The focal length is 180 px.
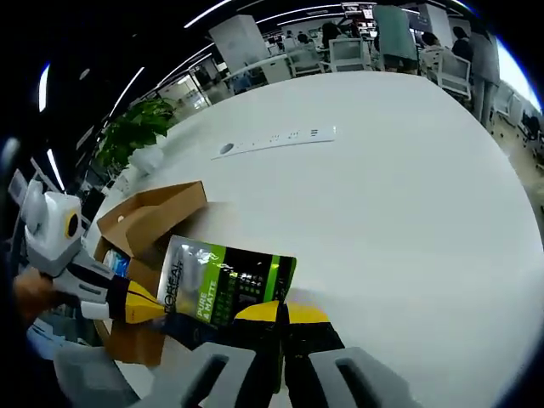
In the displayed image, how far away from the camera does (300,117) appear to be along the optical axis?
375 mm

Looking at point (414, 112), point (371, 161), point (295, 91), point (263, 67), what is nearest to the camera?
point (371, 161)

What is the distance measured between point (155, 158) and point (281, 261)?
2.409 ft

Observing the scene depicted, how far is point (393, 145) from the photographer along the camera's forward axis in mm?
235

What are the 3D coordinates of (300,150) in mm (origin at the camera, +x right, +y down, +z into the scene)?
(34, -120, 296)

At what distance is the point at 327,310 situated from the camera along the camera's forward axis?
0.495 feet

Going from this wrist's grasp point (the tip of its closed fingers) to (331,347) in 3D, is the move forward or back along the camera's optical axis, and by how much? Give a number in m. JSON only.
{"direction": "back", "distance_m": 0.068}

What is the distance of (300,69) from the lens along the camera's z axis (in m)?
2.147

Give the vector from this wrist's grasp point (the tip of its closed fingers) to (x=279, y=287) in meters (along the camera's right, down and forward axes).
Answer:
(-0.012, -0.004, 0.001)

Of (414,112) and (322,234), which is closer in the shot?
(322,234)

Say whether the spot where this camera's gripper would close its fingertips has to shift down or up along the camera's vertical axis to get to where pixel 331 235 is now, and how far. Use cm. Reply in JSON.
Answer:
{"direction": "up", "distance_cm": 3.7}

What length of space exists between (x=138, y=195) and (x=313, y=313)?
51.4cm

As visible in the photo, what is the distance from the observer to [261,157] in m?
0.325

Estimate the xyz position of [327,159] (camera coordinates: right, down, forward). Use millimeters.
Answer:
(73, -94, 262)

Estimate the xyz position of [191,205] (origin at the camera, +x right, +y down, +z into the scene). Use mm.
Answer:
(-137, -22, 252)

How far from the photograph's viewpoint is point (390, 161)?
22.0 centimetres

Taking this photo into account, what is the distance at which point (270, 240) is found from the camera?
0.711 feet

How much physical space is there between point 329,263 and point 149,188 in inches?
24.27

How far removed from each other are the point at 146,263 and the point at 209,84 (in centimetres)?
618.4

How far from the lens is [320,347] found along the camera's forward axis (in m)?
0.061

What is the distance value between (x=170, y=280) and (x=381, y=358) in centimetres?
22.4

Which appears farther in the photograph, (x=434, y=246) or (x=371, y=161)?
(x=371, y=161)

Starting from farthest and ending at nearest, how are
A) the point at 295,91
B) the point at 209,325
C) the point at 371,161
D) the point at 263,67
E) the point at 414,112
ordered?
1. the point at 263,67
2. the point at 295,91
3. the point at 414,112
4. the point at 371,161
5. the point at 209,325

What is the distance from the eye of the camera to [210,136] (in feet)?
1.680

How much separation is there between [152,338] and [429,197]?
420mm

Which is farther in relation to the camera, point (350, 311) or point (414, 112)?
point (414, 112)

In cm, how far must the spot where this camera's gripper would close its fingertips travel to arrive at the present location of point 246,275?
4.2
